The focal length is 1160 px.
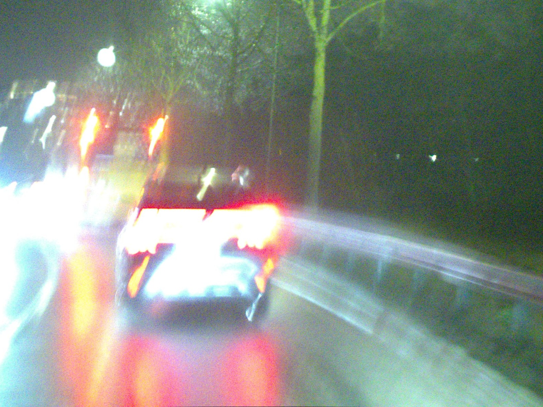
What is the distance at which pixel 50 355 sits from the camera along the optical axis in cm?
1007

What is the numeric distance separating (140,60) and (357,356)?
131 feet

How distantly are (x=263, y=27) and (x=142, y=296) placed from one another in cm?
2384

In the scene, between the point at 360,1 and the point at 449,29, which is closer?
the point at 360,1

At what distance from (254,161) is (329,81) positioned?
42.2 ft

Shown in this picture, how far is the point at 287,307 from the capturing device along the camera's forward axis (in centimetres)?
1248

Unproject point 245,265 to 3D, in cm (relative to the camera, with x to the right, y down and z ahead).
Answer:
(-28, 65, 1246)

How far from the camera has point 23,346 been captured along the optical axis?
10.8m

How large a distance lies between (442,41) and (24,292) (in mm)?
25294

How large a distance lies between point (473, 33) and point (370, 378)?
30.2m

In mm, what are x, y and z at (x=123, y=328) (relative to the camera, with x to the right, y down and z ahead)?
(-1559, 1306, 12187)

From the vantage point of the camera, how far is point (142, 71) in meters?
48.1

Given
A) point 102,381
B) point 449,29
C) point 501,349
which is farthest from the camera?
point 449,29

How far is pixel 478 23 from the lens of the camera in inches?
1756

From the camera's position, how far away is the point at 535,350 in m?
9.95

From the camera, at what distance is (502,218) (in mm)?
38694

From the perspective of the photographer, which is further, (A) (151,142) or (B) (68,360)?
(A) (151,142)

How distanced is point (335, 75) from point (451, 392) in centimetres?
1720

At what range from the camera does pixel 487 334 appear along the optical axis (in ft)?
35.6

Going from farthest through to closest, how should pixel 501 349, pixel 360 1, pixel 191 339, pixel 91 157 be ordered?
pixel 91 157
pixel 360 1
pixel 191 339
pixel 501 349

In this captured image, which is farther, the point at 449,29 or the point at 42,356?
the point at 449,29

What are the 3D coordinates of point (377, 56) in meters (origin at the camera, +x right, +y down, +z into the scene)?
(2.45, -3.39, 26.90)

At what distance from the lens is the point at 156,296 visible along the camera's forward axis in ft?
40.5
